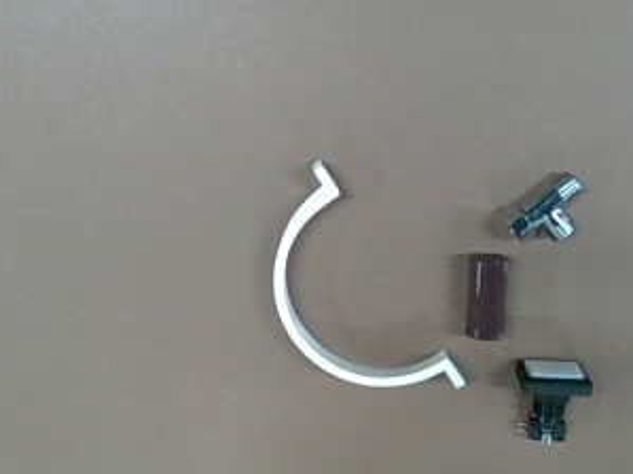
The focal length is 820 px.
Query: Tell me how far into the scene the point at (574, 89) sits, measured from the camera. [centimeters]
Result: 60.1
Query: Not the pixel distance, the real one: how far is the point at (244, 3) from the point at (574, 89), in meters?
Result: 0.248
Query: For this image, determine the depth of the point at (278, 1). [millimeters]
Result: 596
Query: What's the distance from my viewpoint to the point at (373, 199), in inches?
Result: 24.4
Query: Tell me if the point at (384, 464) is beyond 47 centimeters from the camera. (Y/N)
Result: Y
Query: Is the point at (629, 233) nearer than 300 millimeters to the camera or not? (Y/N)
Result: N
